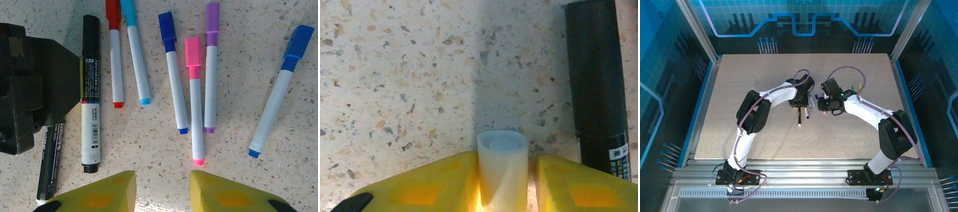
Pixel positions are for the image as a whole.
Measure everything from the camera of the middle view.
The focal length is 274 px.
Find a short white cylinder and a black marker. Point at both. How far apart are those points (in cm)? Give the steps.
Short white cylinder: pixel (502, 180), depth ≈ 8.2 cm
Black marker: pixel (597, 88), depth ≈ 7.5 cm
Difference across the image ≈ 3.8 cm
Depth difference = 8.2 - 7.5 = 0.7 cm
Straight-line distance = √(difference across the image² + depth difference²) = √(3.8² + 0.7²) = 3.9 cm
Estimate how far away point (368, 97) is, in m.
0.087
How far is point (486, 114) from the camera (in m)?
0.089
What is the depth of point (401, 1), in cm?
8.1
